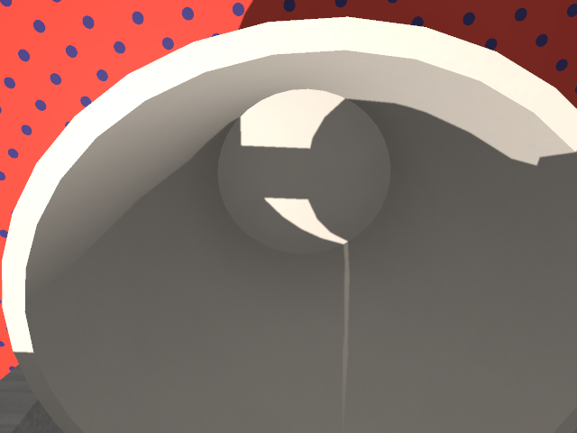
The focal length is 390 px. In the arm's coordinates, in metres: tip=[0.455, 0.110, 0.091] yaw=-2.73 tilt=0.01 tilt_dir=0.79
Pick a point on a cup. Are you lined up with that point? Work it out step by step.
Cup: pixel (305, 242)
Going straight down, the gripper lands at: (308, 272)
Offset right in the picture ≈ -0.002 m
Offset up in the picture ≈ 0.008 m
Picture right, in the arm's axes = (cos(yaw), sin(yaw)) = (cos(-2.73), sin(-2.73)) = (-0.916, -0.400)
Picture up, in the arm's axes = (-sin(yaw), cos(yaw)) = (0.400, -0.916)
Move = offset right × picture right + offset up × picture up = -0.002 × (-0.916, -0.400) + 0.008 × (0.400, -0.916) = (0.005, -0.007) m
Target = tip + move = (0.455, 0.110) + (0.005, -0.007) = (0.460, 0.103) m
Distance to move = √(0.005² + (-0.007)²) = 0.009 m
Lined up (within 0.02 m)? 0.009 < 0.02, so yes
